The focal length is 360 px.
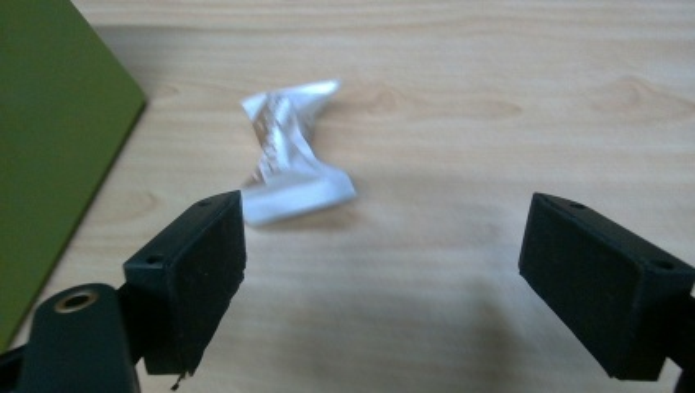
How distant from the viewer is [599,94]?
0.151m

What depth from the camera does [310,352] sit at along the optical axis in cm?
11.2

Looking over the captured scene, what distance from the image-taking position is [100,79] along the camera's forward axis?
0.486 feet

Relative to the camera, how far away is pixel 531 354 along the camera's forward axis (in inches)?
4.13

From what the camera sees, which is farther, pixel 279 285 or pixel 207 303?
pixel 279 285

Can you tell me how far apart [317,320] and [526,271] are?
0.067 metres

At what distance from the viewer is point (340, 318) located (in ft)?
0.381

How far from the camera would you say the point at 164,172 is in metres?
0.155

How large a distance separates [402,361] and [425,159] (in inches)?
2.97

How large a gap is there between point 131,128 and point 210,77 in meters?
0.046

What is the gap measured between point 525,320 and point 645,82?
0.394ft

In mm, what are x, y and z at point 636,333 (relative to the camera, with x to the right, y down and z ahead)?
(52, 25, 64)

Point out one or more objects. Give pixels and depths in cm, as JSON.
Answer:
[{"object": "white twisted wrapper packet", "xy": [292, 154], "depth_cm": 14.6}, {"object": "green box lid", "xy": [49, 140], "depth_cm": 12.9}]

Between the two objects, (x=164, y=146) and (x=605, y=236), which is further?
(x=164, y=146)

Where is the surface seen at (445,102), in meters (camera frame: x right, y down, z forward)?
(0.043, -0.042, 0.158)

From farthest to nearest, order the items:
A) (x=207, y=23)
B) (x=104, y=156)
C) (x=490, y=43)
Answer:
1. (x=207, y=23)
2. (x=490, y=43)
3. (x=104, y=156)

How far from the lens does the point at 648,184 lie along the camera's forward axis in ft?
0.420

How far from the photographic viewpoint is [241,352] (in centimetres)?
11.4
